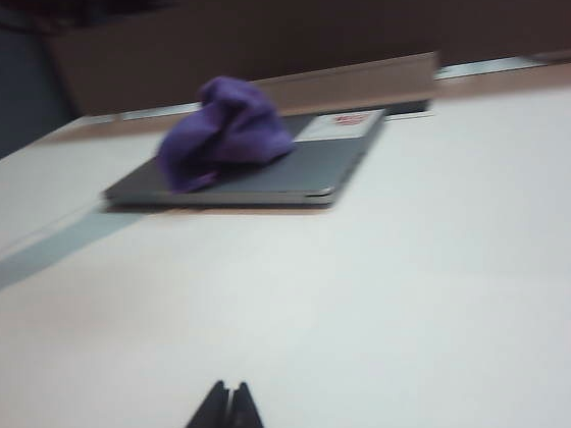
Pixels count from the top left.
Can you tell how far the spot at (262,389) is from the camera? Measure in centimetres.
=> 28.9 centimetres.
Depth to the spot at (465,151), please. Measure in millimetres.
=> 503 millimetres.
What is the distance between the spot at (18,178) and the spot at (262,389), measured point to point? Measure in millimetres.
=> 735 millimetres.
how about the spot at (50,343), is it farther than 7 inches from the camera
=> Yes.
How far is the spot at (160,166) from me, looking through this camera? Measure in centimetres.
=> 53.4 centimetres.
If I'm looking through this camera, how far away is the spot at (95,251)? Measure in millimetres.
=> 510 millimetres.
